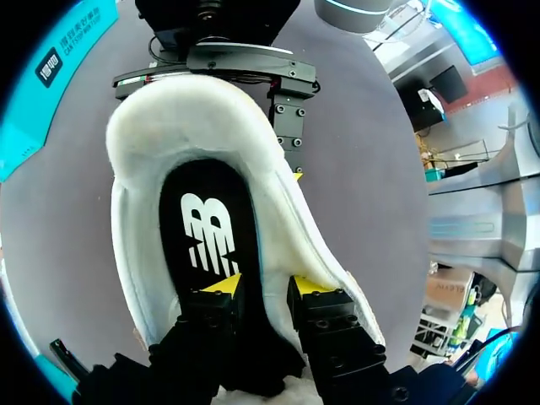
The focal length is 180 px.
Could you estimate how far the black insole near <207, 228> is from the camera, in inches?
approx. 4.1 in
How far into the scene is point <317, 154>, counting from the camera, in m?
approx. 0.175 m
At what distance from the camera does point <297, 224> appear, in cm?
approx. 8.5 cm
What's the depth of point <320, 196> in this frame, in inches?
approx. 6.7 in
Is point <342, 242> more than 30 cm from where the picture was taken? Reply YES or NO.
NO
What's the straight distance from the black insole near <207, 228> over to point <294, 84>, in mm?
approx. 102 mm
